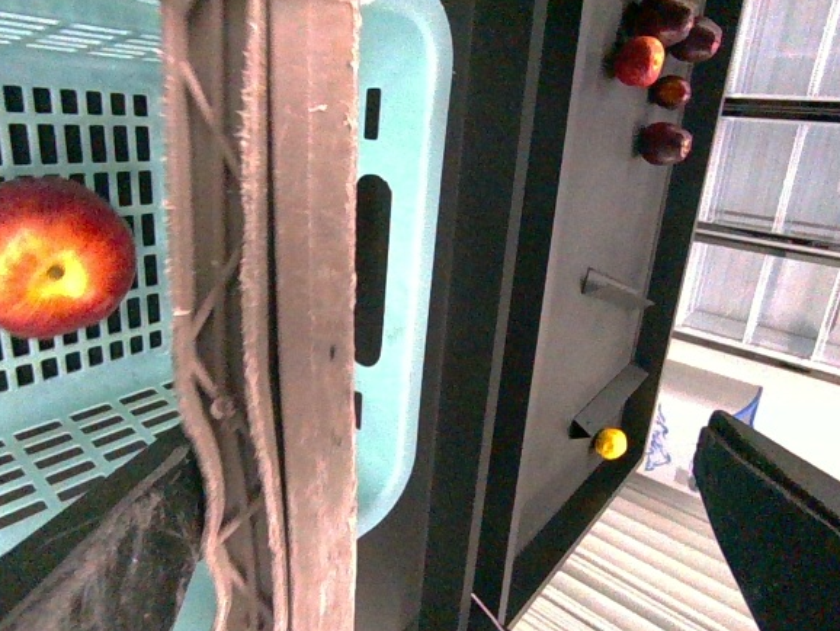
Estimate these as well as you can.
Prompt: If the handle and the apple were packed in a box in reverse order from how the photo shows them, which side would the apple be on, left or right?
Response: Right

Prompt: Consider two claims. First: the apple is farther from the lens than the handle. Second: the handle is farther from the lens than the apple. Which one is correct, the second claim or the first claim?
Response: The first claim

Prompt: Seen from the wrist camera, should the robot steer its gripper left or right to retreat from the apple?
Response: Right

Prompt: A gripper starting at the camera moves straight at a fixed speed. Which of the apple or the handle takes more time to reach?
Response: The apple

